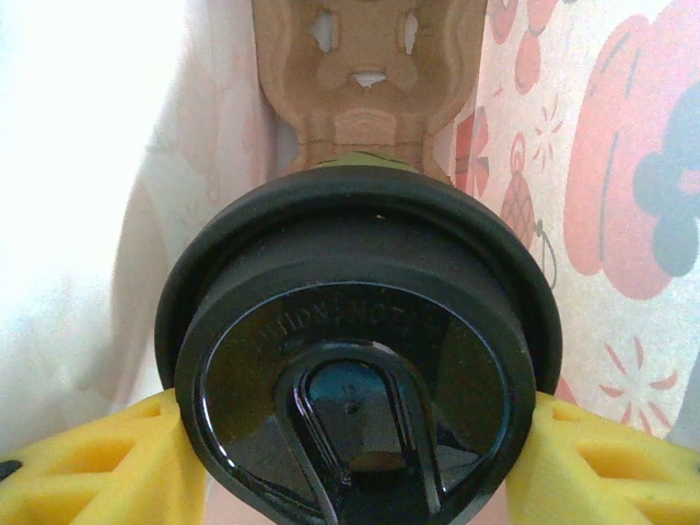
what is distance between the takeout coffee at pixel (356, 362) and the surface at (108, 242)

Around 6.0 cm, point to point.

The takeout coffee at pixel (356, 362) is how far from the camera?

Approximately 7.8 cm.

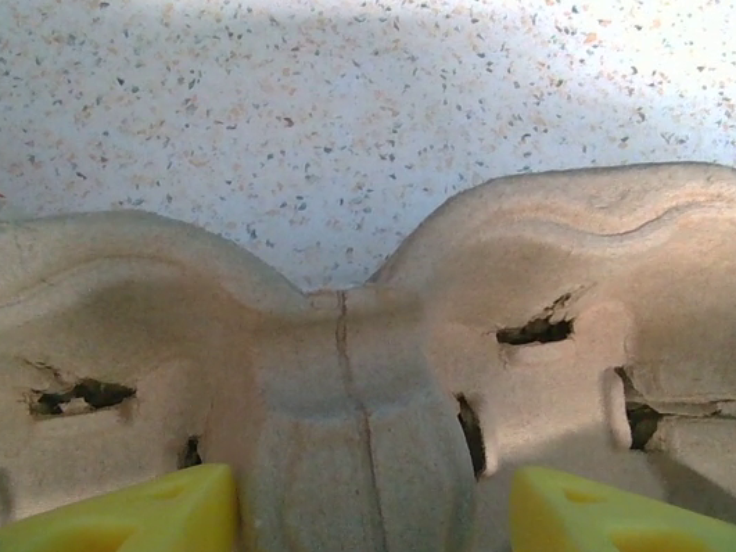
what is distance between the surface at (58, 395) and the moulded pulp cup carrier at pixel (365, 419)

Around 7.2 cm, point to point.

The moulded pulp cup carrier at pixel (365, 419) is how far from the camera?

Approximately 8.6 cm.

